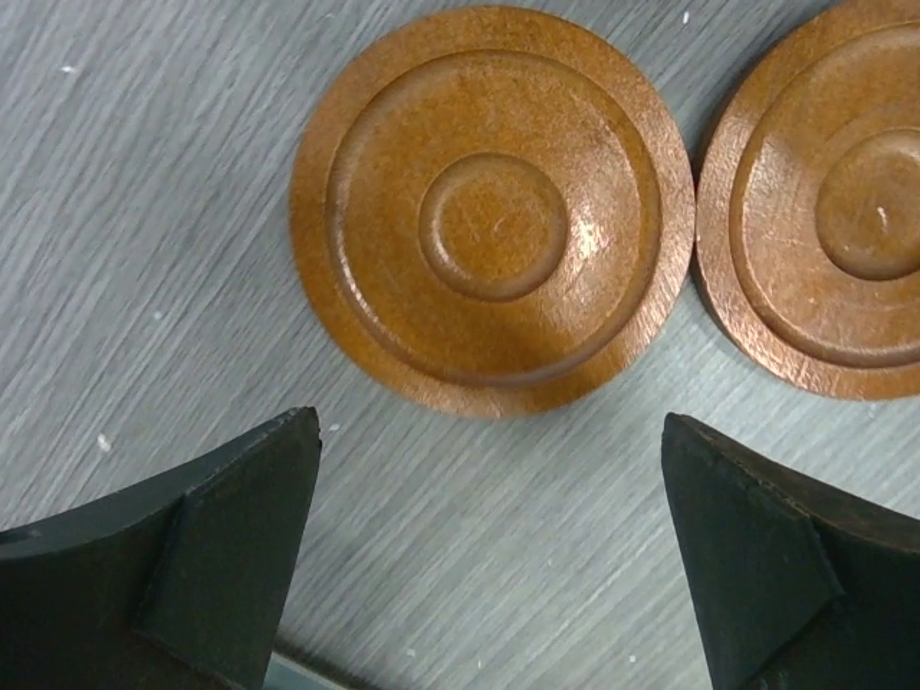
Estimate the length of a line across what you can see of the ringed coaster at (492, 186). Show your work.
Actual size ≈ 10.7 cm
Opposite edges: (291, 212), (693, 212)
Apparent size = 693 - 291 = 402 px
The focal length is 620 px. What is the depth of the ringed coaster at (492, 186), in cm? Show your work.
Depth = focal length · actual size / apparent size = 620 · 10.7 / 402 = 16.5 cm
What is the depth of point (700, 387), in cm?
19.1
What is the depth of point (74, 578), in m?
0.064
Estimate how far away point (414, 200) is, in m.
0.168
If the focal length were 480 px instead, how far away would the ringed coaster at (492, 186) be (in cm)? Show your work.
Depth = focal length · actual size / apparent size = 480 · 10.7 / 402 = 12.8 cm
